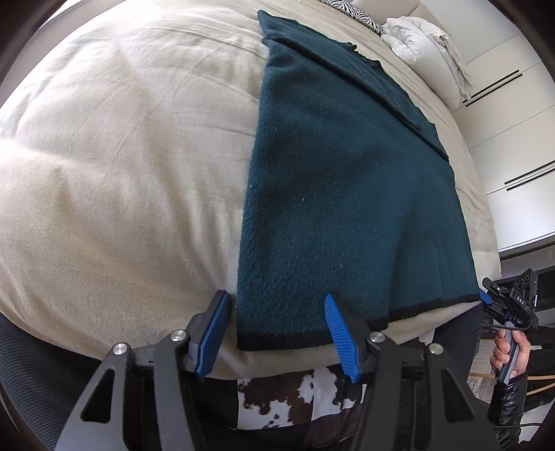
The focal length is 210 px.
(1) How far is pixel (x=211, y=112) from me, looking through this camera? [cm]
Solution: About 12.8 centimetres.
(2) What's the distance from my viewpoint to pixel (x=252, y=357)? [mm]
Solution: 111 millimetres.
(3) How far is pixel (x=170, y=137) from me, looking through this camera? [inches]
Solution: Close to 4.4 inches.
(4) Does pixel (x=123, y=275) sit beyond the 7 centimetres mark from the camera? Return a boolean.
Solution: true
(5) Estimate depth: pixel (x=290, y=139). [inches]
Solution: 5.9 inches or so.
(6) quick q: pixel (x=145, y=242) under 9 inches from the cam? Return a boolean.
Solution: true
